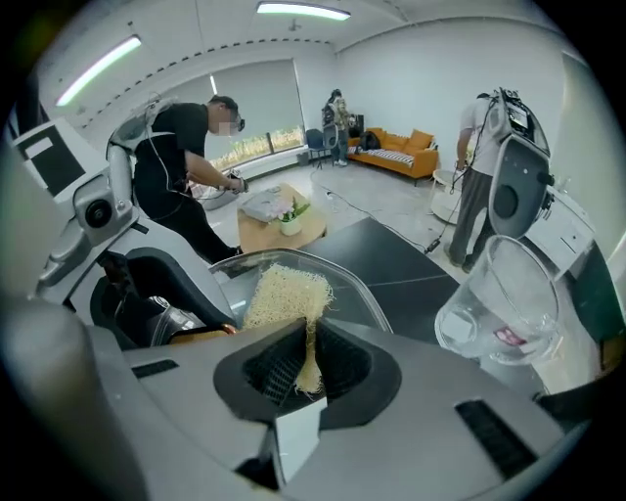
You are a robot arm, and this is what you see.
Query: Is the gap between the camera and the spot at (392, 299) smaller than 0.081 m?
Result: no
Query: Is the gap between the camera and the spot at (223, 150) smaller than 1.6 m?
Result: no
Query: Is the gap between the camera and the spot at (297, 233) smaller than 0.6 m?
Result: no
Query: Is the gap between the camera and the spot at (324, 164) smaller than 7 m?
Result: yes
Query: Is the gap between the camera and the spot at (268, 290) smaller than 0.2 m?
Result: yes
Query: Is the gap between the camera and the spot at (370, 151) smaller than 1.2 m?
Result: no
